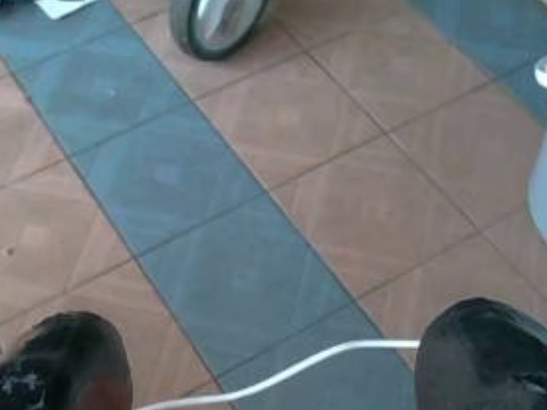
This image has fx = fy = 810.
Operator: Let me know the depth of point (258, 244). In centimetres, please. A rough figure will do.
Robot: 101 cm.
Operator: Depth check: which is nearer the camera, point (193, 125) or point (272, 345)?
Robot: Point (272, 345).
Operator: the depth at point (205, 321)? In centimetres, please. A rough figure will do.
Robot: 95 cm.
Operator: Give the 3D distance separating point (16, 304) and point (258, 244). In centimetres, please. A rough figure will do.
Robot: 30 cm.
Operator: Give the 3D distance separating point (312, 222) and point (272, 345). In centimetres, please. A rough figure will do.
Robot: 18 cm.
